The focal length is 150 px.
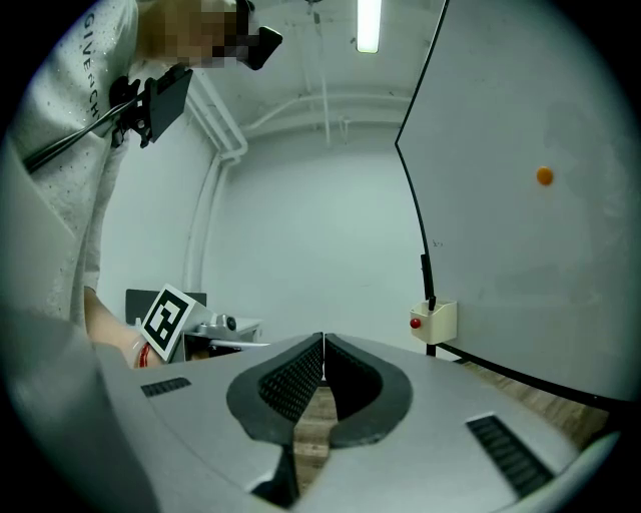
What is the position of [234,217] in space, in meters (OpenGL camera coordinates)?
(-1.287, 0.547, -2.039)

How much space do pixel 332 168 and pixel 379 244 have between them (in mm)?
1285

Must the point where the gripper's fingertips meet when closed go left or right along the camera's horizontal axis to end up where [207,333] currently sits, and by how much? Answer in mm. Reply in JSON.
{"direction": "left", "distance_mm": 117}

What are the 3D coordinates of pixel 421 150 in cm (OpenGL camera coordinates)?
(41.1, 42.9, -48.5)

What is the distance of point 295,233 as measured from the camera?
1.879 m

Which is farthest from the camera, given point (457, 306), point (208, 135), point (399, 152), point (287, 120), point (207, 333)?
point (287, 120)

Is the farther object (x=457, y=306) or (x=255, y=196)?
(x=255, y=196)

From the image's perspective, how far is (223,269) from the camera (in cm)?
189.4

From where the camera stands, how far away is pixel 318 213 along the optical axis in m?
1.897

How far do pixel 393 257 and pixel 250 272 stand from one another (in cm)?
177.9

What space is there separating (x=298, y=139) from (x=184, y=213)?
211.5 centimetres

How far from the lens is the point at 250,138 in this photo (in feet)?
7.343

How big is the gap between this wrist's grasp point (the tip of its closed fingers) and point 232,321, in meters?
0.145

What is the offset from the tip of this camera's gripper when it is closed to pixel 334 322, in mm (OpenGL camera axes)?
(149, -711, -1519)

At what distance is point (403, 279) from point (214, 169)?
2.984m

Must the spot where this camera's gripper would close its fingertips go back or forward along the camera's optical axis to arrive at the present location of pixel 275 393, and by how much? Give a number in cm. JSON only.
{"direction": "back", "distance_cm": 5.0}

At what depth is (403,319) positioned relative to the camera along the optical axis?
1540mm

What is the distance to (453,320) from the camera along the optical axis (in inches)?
13.54

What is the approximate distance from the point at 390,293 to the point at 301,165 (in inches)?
84.43

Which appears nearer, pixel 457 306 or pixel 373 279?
pixel 457 306

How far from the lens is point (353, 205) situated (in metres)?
1.869

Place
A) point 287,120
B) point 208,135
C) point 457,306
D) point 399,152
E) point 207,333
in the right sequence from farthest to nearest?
point 287,120, point 208,135, point 399,152, point 457,306, point 207,333

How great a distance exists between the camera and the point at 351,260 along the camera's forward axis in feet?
5.706

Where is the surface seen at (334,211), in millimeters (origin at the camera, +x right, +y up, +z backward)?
(160, 545, -1881)

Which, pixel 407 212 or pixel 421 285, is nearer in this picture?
pixel 421 285

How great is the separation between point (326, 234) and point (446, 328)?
1587 millimetres

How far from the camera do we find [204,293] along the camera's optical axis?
5.143 ft
